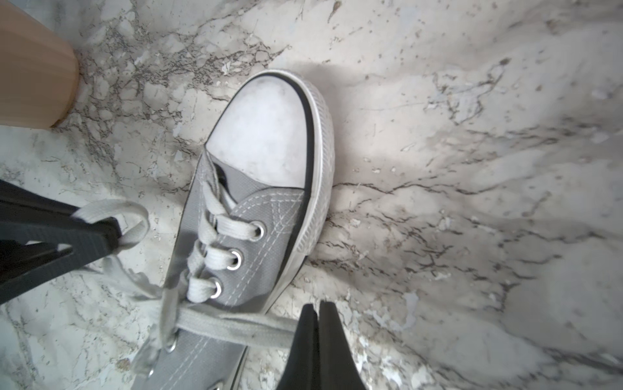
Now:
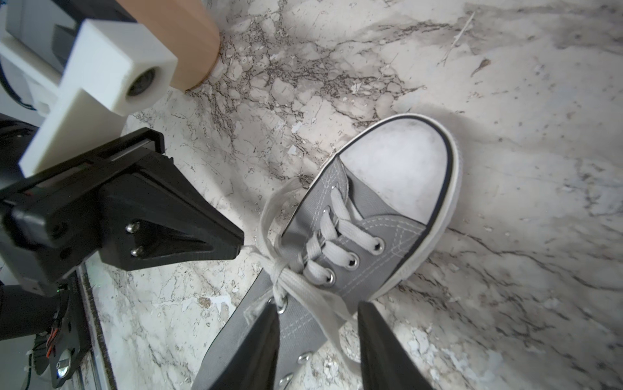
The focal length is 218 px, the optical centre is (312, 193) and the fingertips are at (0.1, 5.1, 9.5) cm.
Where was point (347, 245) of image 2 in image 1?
[225, 243]
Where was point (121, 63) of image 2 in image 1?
out of view
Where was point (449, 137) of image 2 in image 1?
[302, 85]
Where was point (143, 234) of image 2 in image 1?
out of view
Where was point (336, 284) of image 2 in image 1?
[224, 292]
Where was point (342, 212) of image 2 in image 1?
[215, 207]
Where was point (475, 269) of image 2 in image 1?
[374, 217]
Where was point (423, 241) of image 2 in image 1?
[308, 207]
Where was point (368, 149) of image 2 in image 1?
[226, 125]
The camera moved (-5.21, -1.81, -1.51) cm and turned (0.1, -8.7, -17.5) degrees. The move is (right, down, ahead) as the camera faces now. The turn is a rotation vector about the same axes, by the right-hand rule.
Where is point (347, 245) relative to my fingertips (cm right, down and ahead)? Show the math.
In image 1: (225, 243)
Lens distortion: small
Corrected for the turn = (225, 243) rotated by (-0.1, 8.7, 17.5) degrees = (251, 219)
Parallax in x = 251 - 347 = -96 px
Pixels from centre = 251 - 312 = -61 px
Depth = (focal length * move right - pixels from centre * move ahead) / parallax = (218 * (-5.21) - (-61) * (-1.51)) / (-96) = (-1135.78 - 92.11) / (-96) = -1227.89 / (-96) = 12.8 cm
Right of the camera ~ 2.1 cm
Down from the camera ~ 2.8 cm
Offset = (right, down, depth) - fingertips = (2.1, 2.8, 12.8) - (0.1, 5.1, 9.5) = (2.0, -2.3, 3.3) cm
Between the fingers? no
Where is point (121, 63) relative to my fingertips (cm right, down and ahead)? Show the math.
In image 1: out of view, so can't triangulate
Depth ~ 7.7 cm
Right of the camera ~ -6.8 cm
Down from the camera ~ -4.3 cm
Offset = (right, down, depth) - fingertips = (-6.8, -4.3, 7.7) - (0.1, 5.1, 9.5) = (-6.9, -9.4, -1.8) cm
Between the fingers? no
